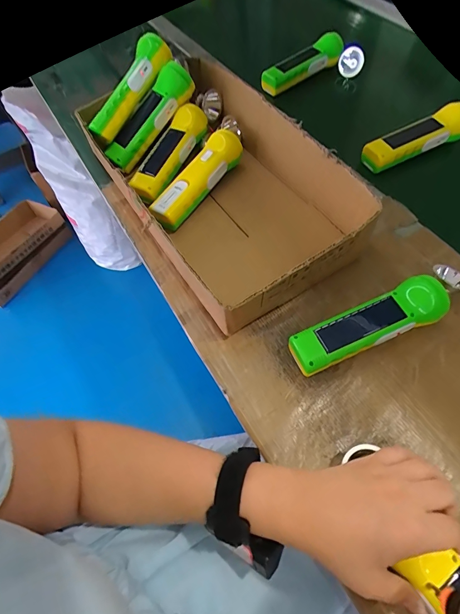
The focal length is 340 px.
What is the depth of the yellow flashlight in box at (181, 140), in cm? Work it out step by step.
Endpoints: (217, 92), (136, 193)
Actual span ≈ 19.2 cm
Apparent span = √((217 - 136)² + (193 - 92)²) = 129 px
Distance from the camera = focal length × actual span / apparent span = 340 × 19.2 / 129 = 50.6 cm
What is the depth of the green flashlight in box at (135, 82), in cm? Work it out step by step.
Endpoints: (162, 39), (93, 135)
Actual span ≈ 17.6 cm
Apparent span = √((162 - 93)² + (135 - 39)²) = 118 px
Distance from the camera = focal length × actual span / apparent span = 340 × 17.6 / 118 = 50.7 cm
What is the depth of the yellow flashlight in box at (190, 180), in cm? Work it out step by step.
Endpoints: (237, 136), (158, 222)
Actual span ≈ 16.3 cm
Apparent span = √((237 - 158)² + (222 - 136)²) = 117 px
Distance from the camera = focal length × actual span / apparent span = 340 × 16.3 / 117 = 47.4 cm
